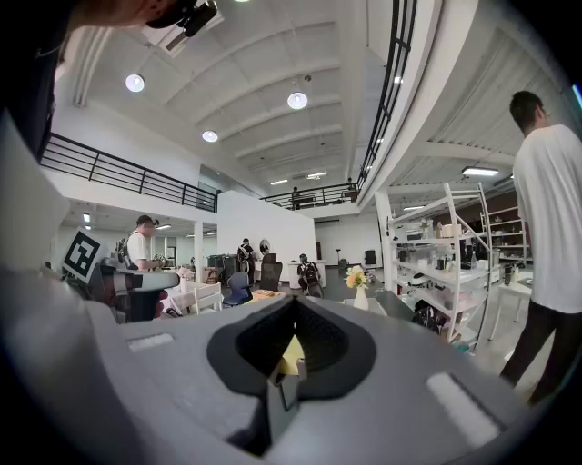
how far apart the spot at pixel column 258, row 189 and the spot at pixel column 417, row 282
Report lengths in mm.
Estimated: 8929 millimetres.

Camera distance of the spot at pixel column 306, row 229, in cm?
Close to 433.1 centimetres.

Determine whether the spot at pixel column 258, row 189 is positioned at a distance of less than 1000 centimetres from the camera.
Yes

